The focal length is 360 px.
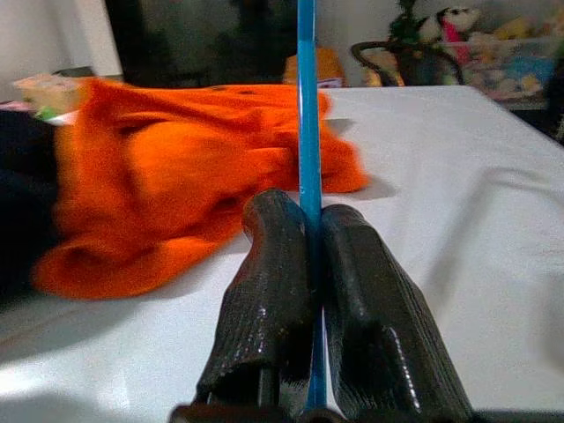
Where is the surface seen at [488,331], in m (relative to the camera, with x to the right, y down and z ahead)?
(0.109, 0.065, 0.187)

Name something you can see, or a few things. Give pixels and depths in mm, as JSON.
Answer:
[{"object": "blue bar", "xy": [307, 133], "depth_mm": 103}]

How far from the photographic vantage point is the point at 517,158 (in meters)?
0.382

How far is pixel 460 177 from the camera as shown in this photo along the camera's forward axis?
34.6cm

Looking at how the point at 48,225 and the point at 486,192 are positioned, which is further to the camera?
the point at 486,192

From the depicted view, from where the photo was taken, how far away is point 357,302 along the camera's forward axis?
2.40 inches

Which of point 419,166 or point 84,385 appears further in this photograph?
point 419,166

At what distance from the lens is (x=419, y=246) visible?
0.828ft

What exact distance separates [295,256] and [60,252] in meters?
0.190

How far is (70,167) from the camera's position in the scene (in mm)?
216

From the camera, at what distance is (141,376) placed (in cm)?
17.0

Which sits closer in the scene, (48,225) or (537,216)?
(48,225)

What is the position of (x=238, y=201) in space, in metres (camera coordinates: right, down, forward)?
(-0.032, -0.005, 0.271)

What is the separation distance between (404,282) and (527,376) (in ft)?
0.491

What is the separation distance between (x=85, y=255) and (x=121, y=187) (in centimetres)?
4.7

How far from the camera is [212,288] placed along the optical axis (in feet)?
0.710

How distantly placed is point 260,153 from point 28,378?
18.8 cm

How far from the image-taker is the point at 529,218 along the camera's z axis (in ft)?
0.918
